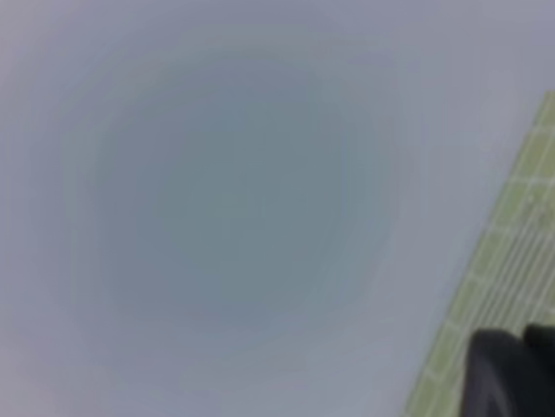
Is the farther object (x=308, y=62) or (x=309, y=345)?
(x=309, y=345)

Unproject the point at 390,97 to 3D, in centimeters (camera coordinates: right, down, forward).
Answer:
(10.1, -10.0, 75.2)

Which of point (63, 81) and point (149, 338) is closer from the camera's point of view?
point (63, 81)

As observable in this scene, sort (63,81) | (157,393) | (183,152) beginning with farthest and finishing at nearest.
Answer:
(157,393) → (183,152) → (63,81)

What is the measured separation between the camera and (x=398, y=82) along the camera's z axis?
0.750 metres

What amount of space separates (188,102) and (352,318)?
0.873ft

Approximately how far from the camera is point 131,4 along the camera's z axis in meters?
0.652

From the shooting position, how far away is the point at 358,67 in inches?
28.82

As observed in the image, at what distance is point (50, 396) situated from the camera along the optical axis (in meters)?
0.737

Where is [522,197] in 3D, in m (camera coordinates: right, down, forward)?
(0.223, -0.010, 0.777)

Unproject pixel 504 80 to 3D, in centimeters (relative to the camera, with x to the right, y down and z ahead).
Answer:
(21.0, -11.9, 78.8)

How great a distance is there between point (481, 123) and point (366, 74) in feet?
0.435

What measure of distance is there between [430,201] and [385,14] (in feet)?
0.608

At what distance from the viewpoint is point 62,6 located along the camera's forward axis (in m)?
0.640

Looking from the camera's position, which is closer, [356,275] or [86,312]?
[86,312]

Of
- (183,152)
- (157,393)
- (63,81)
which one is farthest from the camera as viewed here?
(157,393)

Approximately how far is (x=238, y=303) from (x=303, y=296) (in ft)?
0.205

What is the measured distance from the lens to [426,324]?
0.805 m

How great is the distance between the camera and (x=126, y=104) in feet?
2.221

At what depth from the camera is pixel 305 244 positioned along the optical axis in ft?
2.544

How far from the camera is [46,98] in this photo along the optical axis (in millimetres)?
657

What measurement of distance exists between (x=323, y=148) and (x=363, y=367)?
221 millimetres

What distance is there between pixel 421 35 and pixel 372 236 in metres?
0.189
